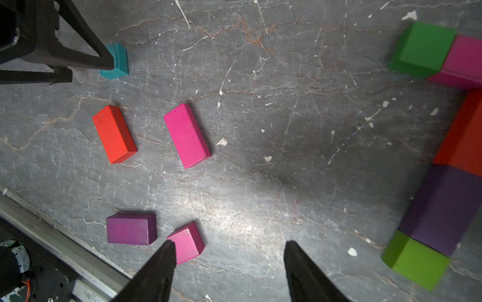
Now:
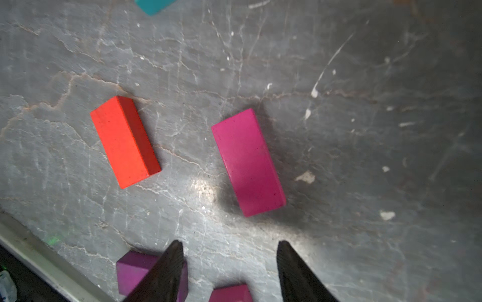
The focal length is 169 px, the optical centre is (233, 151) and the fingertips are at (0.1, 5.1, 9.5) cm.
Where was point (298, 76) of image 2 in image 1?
[211, 84]
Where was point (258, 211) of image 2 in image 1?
[192, 163]
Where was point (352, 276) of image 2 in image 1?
[256, 202]
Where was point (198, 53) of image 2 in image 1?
[157, 77]
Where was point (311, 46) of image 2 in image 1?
[216, 68]
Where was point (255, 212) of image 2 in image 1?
[191, 164]
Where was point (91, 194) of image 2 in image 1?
[90, 175]
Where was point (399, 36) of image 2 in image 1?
[257, 59]
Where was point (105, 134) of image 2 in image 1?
[101, 130]
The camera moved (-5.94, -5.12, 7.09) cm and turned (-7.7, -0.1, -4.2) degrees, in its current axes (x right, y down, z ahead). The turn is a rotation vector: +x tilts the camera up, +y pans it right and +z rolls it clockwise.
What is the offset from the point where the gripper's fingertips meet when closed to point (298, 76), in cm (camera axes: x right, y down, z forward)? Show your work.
Same point in image 1: (211, 84)
Lens distortion: small
Without the rotation = (211, 84) rotated by (7.7, 0.1, 4.2) degrees = (216, 55)
Parallax in x = 216 - 298 = -82 px
Pixels from centre = 216 - 233 = -17 px
Depth = (focal length * move right - pixels from centre * move ahead) / parallax = (169 * (-5.94) - (-17) * 7.09) / (-82) = (-1003.86 - (-120.53)) / (-82) = -883.33 / (-82) = 10.8 cm
Right of the camera ≈ 4.1 cm
Down from the camera ≈ -4.4 cm
From the fingertips = (right, down, depth) - fingertips = (4.1, -4.4, 10.8) - (0.1, 5.1, 9.5) = (4.0, -9.5, 1.3) cm
Would the fingertips close on that exact spot? no
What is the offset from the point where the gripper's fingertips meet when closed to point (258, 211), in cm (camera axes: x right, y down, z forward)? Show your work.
Same point in image 1: (192, 163)
Lens distortion: small
Without the rotation = (192, 163) rotated by (7.7, 0.1, 4.2) degrees = (192, 137)
Parallax in y = 137 - 211 = -74 px
Pixels from centre = 137 - 151 = -14 px
Depth = (focal length * move down - pixels from centre * move ahead) / parallax = (169 * (-5.12) - (-14) * 7.09) / (-74) = (-865.28 - (-99.26)) / (-74) = -766.02 / (-74) = 10.4 cm
Right of the camera ≈ 1.5 cm
Down from the camera ≈ 3.4 cm
From the fingertips = (right, down, depth) - fingertips = (1.5, 3.4, 10.4) - (0.1, 5.1, 9.5) = (1.4, -1.7, 0.9) cm
Would the fingertips close on that exact spot? no
